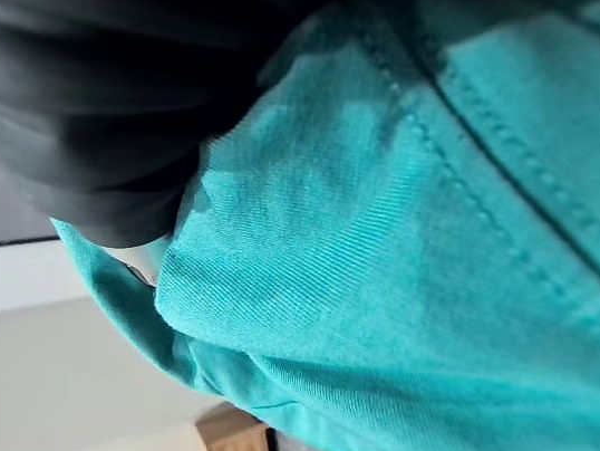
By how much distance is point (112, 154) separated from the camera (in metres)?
0.054

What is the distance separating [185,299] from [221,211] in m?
0.027

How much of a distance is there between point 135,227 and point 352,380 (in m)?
0.063

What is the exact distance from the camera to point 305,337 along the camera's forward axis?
2.94 inches

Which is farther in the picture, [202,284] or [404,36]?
[202,284]

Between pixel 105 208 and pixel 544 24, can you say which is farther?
pixel 105 208

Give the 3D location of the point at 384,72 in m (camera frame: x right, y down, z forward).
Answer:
(0.011, -0.021, 0.048)

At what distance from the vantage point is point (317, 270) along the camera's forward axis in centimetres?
6.6

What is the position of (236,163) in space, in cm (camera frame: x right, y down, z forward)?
(-1.2, -1.1, 6.2)

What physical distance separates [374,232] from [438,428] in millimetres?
47

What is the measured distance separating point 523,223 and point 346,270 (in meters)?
0.028

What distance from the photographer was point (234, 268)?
7.7 centimetres

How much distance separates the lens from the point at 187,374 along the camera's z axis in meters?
0.122

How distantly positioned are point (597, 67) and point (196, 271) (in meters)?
0.077

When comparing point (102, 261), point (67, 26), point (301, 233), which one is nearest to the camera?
point (67, 26)

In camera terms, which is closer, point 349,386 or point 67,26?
point 67,26

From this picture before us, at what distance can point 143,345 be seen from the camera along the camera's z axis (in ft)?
0.383

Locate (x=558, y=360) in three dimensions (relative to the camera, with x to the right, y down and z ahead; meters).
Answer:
(0.034, 0.018, 0.045)

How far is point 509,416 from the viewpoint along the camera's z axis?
6.2cm

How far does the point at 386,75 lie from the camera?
0.158 ft

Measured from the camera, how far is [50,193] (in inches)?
2.20

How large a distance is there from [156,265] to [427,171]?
0.076m

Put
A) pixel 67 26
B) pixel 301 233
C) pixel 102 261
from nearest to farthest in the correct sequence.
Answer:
1. pixel 67 26
2. pixel 301 233
3. pixel 102 261
